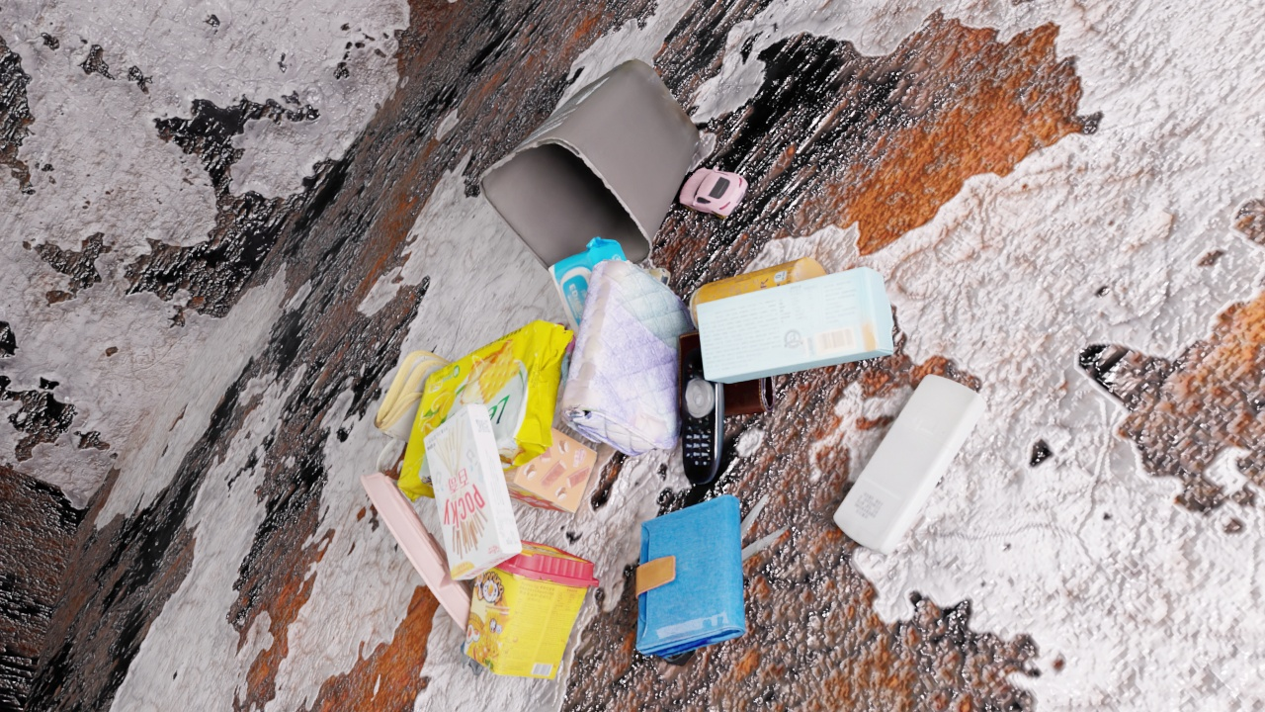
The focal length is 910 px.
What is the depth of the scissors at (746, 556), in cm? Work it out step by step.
Opposite edges: (782, 526), (674, 665)
Physical size across the view ≈ 16.0 cm
Size in the image = √((782 - 674)² + (665 - 526)²) = 176 px
Depth = focal length × physical size / size in the image = 910 × 16.0 / 176 = 82.7 cm
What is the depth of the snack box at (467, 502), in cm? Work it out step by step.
Opposite edges: (449, 417), (487, 570)
Physical size across the view ≈ 15.8 cm
Size in the image = √((487 - 449)² + (570 - 417)²) = 158 px
Depth = focal length × physical size / size in the image = 910 × 15.8 / 158 = 91.0 cm
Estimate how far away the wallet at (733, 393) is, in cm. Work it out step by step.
Opposite edges: (677, 351), (771, 409)
Physical size across the view ≈ 11.2 cm
Size in the image = √((771 - 677)² + (409 - 351)²) = 110 px
Depth = focal length × physical size / size in the image = 910 × 11.2 / 110 = 92.7 cm
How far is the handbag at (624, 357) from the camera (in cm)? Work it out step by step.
Opposite edges: (655, 278), (614, 449)
Physical size across the view ≈ 19.0 cm
Size in the image = √((655 - 614)² + (449 - 278)²) = 176 px
Depth = focal length × physical size / size in the image = 910 × 19.0 / 176 = 98.2 cm
